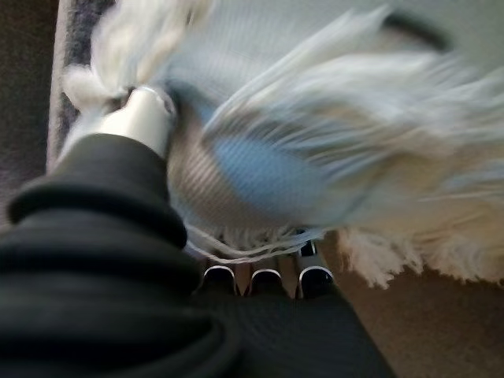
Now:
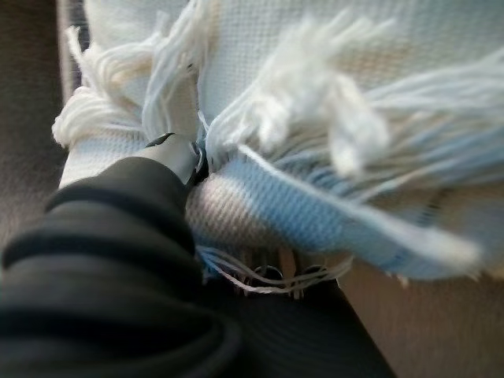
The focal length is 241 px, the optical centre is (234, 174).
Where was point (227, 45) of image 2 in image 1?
out of view
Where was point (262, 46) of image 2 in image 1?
out of view
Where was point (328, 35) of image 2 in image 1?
out of view
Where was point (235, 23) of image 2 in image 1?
out of view
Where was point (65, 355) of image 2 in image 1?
on the gripper
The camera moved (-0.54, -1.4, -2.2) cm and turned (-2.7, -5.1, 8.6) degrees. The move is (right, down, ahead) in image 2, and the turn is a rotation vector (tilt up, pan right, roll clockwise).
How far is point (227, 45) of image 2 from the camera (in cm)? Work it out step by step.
In image 1: out of view, so can't triangulate
Depth ≈ 8.6 cm
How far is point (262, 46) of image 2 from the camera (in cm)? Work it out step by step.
In image 1: out of view, so can't triangulate
Depth ≈ 8.1 cm
